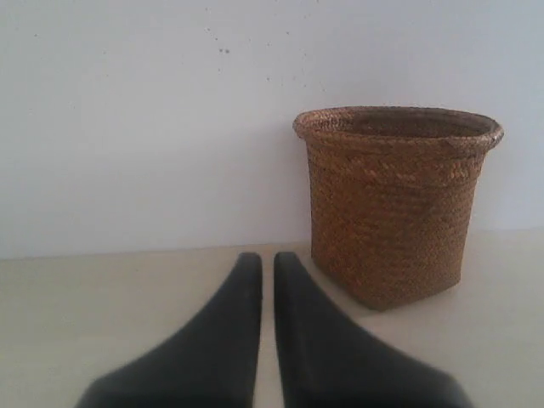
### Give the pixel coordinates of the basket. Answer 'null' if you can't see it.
x=391, y=212

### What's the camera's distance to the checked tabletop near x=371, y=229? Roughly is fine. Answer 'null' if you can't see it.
null

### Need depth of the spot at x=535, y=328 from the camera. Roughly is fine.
0.51 m

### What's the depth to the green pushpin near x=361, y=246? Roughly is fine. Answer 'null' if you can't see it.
null

